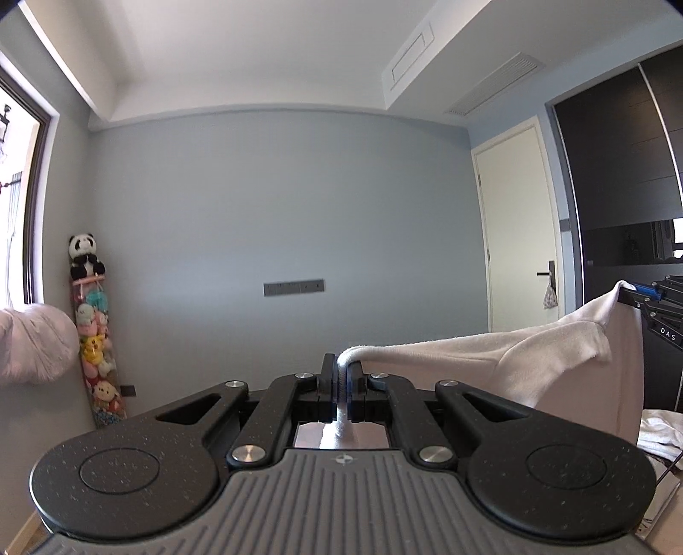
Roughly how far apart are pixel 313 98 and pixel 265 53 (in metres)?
0.532

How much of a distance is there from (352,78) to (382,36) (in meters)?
0.540

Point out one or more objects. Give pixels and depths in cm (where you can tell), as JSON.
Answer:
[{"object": "dark wardrobe", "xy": [619, 171]}, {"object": "white garment", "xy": [491, 363]}, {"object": "panda", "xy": [86, 256], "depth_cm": 160.3}, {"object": "white door", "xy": [517, 226], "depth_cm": 221.2}]

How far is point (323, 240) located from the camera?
221.4 centimetres

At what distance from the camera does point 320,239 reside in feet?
7.247

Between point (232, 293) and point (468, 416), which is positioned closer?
point (468, 416)

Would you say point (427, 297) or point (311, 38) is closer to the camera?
point (311, 38)

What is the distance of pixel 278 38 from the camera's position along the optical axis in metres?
1.644

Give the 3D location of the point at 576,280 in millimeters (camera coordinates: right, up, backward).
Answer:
(1548, 34, -1706)

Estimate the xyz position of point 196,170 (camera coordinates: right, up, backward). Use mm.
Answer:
(-1032, 812, -1966)

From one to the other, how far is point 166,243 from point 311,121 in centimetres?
139.2

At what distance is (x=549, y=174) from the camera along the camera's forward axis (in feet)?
5.977

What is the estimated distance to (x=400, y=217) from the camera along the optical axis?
2.370 m

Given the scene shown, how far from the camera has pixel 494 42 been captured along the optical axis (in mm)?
1308

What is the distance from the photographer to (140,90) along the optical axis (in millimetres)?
1739

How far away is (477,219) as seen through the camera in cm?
255.8

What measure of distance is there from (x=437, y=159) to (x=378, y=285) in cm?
121.2

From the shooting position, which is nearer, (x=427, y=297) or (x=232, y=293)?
(x=232, y=293)
